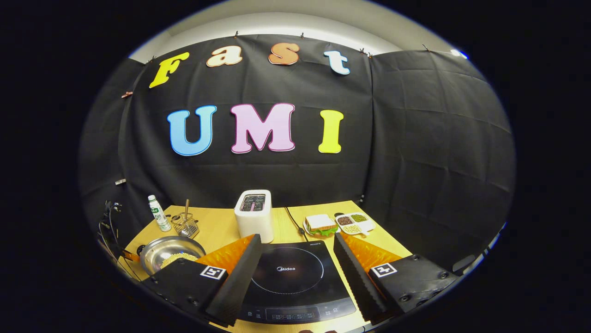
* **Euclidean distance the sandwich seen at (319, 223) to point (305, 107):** 69.9 centimeters.
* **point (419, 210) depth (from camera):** 63.9 centimeters.
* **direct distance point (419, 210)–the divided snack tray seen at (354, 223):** 50.0 centimeters.
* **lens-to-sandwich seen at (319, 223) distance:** 56.7 centimeters.
